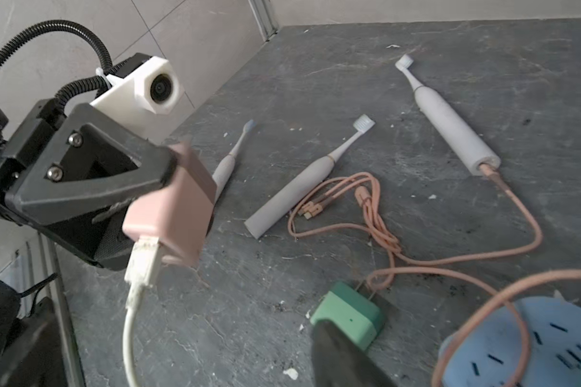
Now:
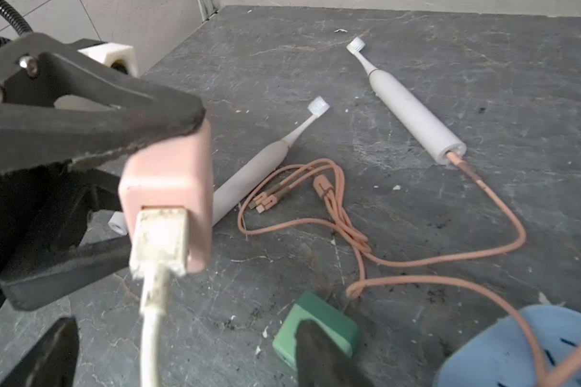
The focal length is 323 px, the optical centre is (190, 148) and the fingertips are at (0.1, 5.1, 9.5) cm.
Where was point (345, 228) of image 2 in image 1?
[377, 232]
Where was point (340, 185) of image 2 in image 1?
[376, 195]
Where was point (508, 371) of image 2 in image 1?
[498, 346]
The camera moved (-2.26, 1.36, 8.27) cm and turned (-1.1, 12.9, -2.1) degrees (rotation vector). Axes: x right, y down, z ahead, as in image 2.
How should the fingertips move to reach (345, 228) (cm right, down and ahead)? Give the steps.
Match in image 1: (377, 232)
Lens distortion: small
Without the rotation = (377, 232) rotated by (1.1, -12.9, 2.1) degrees = (287, 223)
Disparity in x = 287 - 345 = -58 px
Pixels from centre = 287 - 190 = 97 px
Depth = (focal length * move right - pixels from centre * move ahead) / disparity = (323 * (-2.26) - 97 * 8.27) / (-58) = (-729.98 - 802.19) / (-58) = -1532.17 / (-58) = 26.4 cm
Right of the camera ~ 12.7 cm
Down from the camera ~ 6.1 cm
Offset = (right, down, depth) - fingertips = (12.7, 6.1, 26.4) - (0.1, 5.1, 9.5) = (12.6, 1.0, 16.9) cm
If I closed now, would that point be between the fingertips? no
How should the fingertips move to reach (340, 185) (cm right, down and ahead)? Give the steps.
Match in image 1: (376, 195)
Lens distortion: small
Without the rotation = (376, 195) rotated by (1.1, -12.9, 2.1) degrees = (287, 189)
Disparity in x = 287 - 340 = -53 px
Pixels from centre = 287 - 190 = 97 px
Depth = (focal length * move right - pixels from centre * move ahead) / disparity = (323 * (-2.26) - 97 * 8.27) / (-53) = (-729.98 - 802.19) / (-53) = -1532.17 / (-53) = 28.9 cm
Right of the camera ~ 13.5 cm
Down from the camera ~ 3.0 cm
Offset = (right, down, depth) - fingertips = (13.5, 3.0, 28.9) - (0.1, 5.1, 9.5) = (13.4, -2.1, 19.4) cm
If I closed now, would that point be between the fingertips? no
